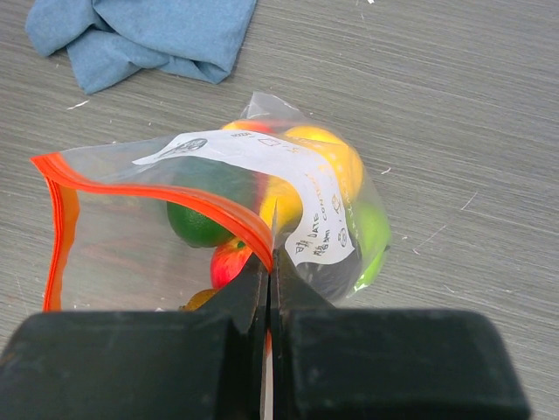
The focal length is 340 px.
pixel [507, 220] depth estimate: 36 cm
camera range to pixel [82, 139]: 37 cm
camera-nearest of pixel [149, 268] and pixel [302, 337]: Pixel [302, 337]
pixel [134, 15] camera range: 35 cm
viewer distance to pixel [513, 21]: 40 cm
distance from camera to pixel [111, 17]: 34 cm
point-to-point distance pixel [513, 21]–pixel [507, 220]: 24 cm
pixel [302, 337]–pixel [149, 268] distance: 34 cm
